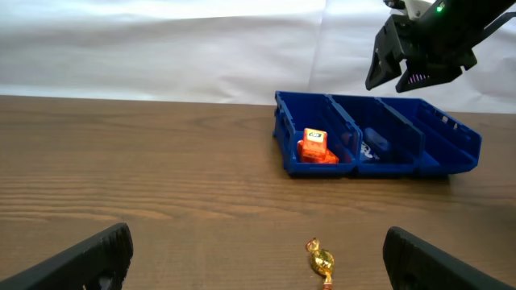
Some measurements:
- lateral offset of the blue tray located at x=395, y=137 from the gripper fingers?
- Right 0.217 metres
- In the direction the gripper is pointing, how far off is the blue tray located at x=395, y=137?
- Around 0.338 metres
